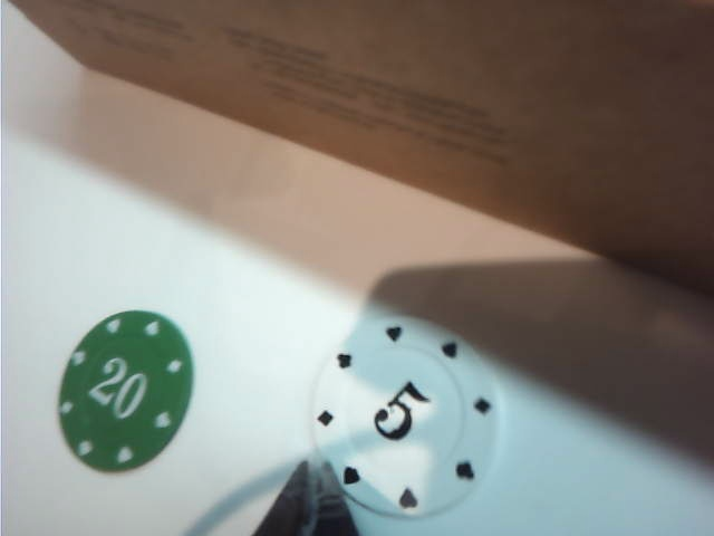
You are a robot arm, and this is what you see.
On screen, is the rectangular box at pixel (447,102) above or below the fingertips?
Above.
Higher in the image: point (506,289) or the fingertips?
Point (506,289).
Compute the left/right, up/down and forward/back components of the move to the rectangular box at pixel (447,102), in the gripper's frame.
2.1 centimeters right, 6.3 centimeters up, 1.4 centimeters forward.
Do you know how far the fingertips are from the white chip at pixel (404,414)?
2.1 centimeters.
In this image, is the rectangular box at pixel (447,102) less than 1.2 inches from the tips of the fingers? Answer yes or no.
No.
